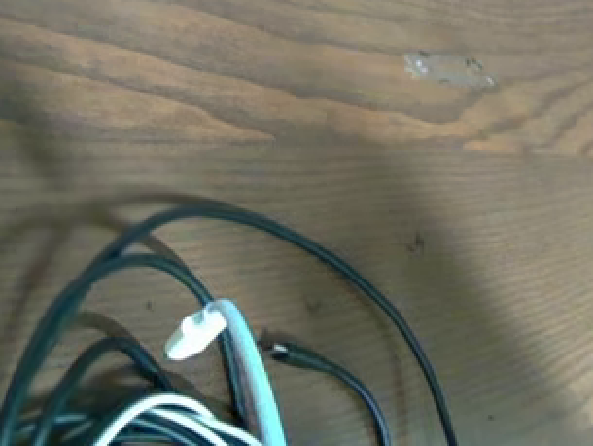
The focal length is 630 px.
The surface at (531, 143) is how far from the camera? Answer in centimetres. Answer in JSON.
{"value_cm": 41.1}

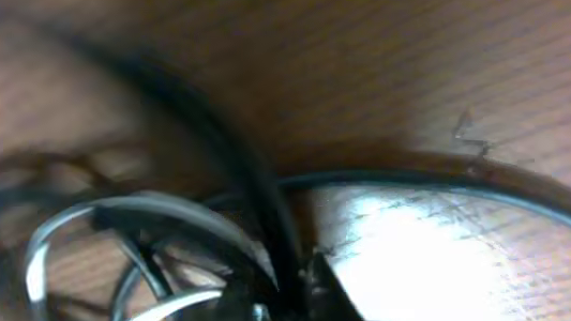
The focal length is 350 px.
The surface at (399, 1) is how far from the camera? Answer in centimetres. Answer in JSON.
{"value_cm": 7.3}

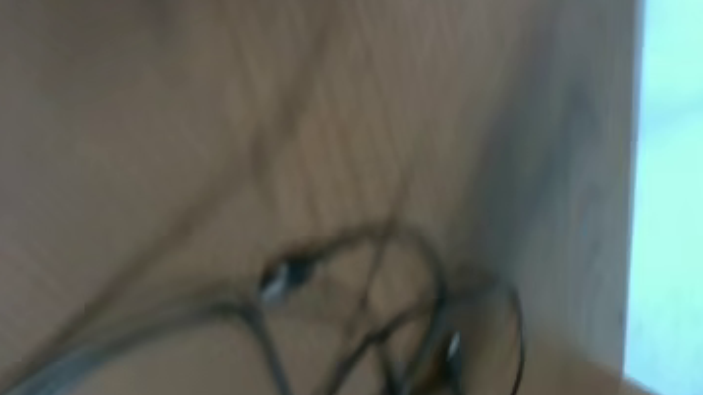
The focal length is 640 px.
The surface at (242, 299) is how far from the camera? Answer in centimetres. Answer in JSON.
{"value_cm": 34.0}

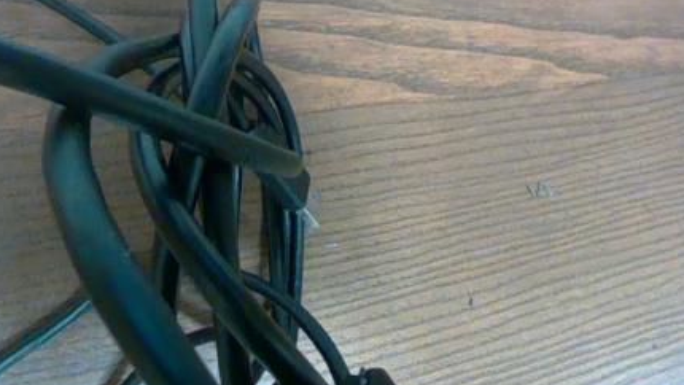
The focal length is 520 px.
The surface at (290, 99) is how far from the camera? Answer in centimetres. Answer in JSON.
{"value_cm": 19.4}

